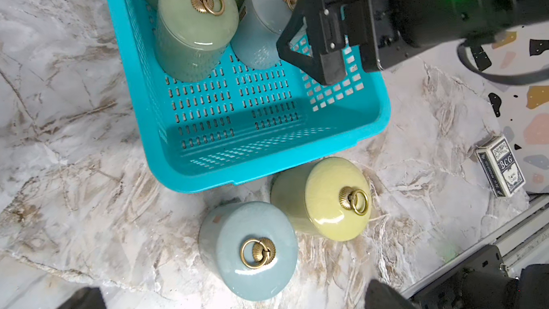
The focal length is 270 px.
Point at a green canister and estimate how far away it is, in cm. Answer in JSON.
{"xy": [197, 7], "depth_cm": 25.4}
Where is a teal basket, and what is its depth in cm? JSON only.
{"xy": [238, 126], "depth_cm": 34.8}
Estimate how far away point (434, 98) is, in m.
0.484
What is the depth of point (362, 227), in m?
0.281
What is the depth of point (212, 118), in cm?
33.9
